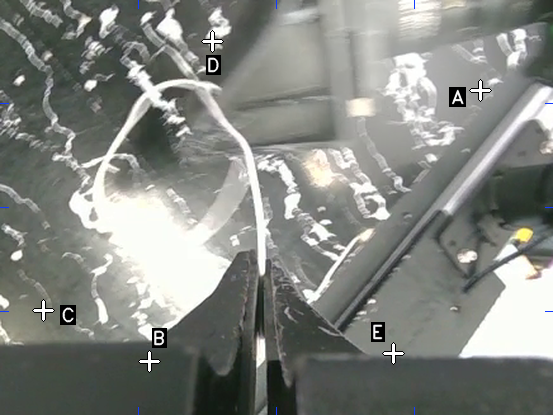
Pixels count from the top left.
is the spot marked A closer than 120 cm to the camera yes
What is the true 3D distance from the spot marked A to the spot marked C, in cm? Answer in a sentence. The direct distance between the spot marked A and the spot marked C works out to 47.2 cm.
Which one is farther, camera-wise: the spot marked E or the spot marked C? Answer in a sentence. Seen from the camera, of the spot marked E and the spot marked C the further one is the spot marked E.
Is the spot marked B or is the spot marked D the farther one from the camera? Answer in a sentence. Looking at the spot marked B and the spot marked D, the one further back is the spot marked D.
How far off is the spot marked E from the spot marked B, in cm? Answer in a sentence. The spot marked B and the spot marked E sit about 47.1 cm from each other.
